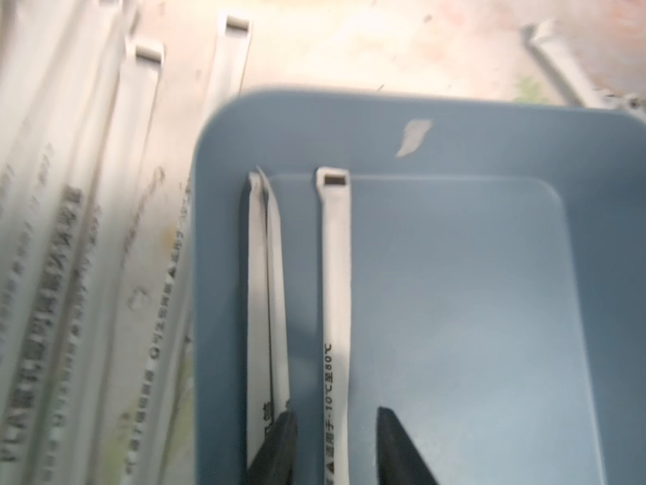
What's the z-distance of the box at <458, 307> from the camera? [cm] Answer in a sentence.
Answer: The box at <458, 307> has a depth from the camera of 12.3 cm.
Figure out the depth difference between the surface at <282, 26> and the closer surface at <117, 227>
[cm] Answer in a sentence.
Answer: The additional distance from the camera to the surface at <282, 26>, beyond the surface at <117, 227>, is 2.7 cm.
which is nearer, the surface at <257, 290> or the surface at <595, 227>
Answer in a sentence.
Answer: When the surface at <257, 290> and the surface at <595, 227> are compared by distance to the camera, the closer is the surface at <257, 290>.
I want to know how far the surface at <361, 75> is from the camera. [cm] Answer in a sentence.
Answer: The surface at <361, 75> is at a depth of 13.8 cm.
